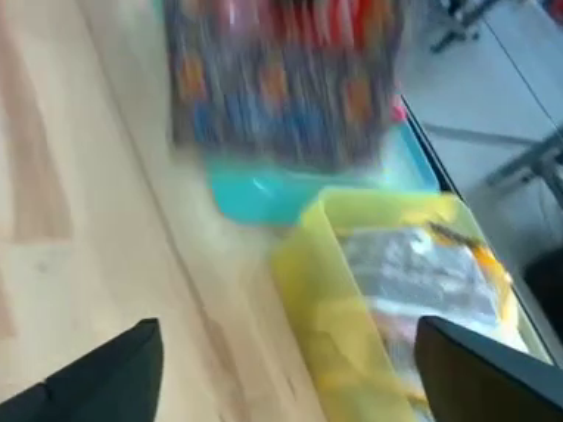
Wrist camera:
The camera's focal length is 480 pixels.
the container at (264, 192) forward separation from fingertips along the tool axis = 206 mm
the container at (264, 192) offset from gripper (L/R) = left 6 mm
